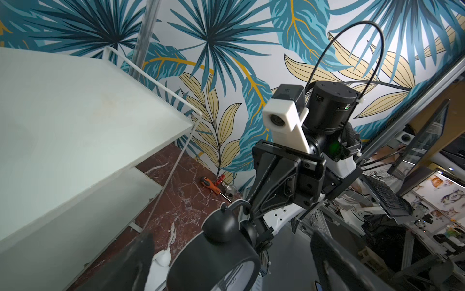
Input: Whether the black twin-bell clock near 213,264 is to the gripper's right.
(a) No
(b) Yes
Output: (a) No
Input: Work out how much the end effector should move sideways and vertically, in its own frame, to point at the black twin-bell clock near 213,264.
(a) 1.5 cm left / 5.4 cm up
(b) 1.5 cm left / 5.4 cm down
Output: (b) 1.5 cm left / 5.4 cm down
